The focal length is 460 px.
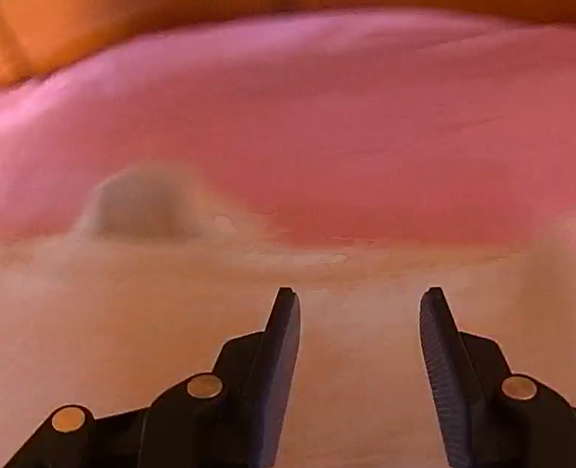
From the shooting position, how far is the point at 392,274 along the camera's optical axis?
0.201 metres

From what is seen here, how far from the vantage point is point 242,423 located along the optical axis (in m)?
0.077

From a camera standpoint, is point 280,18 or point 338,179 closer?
point 338,179

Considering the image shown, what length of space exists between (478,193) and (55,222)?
305 millimetres

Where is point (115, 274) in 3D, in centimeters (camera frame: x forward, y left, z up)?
(24.4, 9.6, -2.3)

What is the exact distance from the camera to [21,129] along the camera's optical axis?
46.0 cm

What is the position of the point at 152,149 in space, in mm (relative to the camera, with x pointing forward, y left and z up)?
(348, 108, 64)

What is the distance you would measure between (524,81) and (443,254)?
6.32 inches

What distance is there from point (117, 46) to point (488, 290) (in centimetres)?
46.8

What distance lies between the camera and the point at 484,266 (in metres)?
0.187

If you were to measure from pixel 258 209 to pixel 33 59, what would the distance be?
477mm

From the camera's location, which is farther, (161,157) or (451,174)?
(161,157)

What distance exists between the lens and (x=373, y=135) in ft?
0.933

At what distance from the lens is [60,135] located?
415 millimetres

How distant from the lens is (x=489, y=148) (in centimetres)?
24.9

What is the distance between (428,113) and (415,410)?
0.191m

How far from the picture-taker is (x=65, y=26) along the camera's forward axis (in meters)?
0.484

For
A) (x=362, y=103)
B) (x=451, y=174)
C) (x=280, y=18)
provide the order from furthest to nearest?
(x=280, y=18)
(x=362, y=103)
(x=451, y=174)

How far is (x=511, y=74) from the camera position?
279 mm

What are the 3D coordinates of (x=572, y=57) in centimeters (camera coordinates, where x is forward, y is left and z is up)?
(27.2, -20.5, 12.7)

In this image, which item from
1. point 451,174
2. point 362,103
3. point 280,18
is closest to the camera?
point 451,174

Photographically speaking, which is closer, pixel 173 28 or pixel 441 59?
pixel 441 59

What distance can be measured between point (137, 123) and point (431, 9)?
28.4cm
